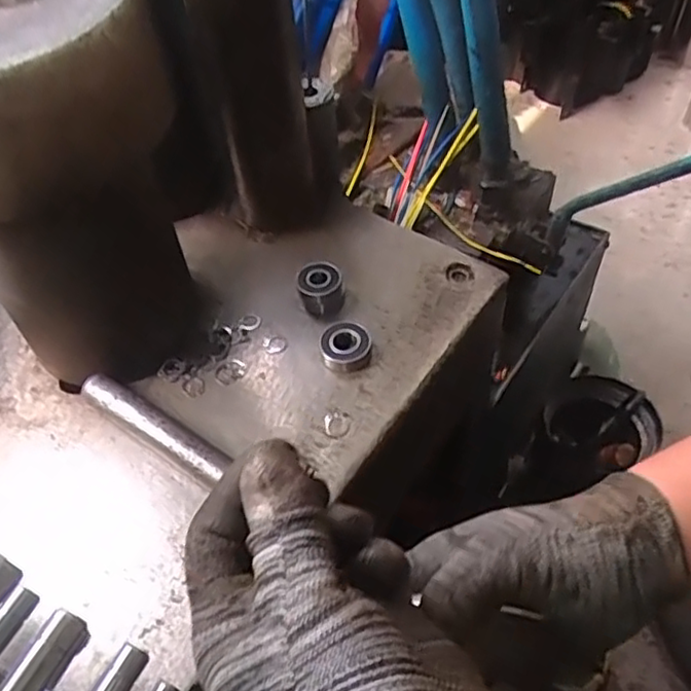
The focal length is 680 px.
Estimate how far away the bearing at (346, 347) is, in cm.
44.2
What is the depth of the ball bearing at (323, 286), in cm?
46.8
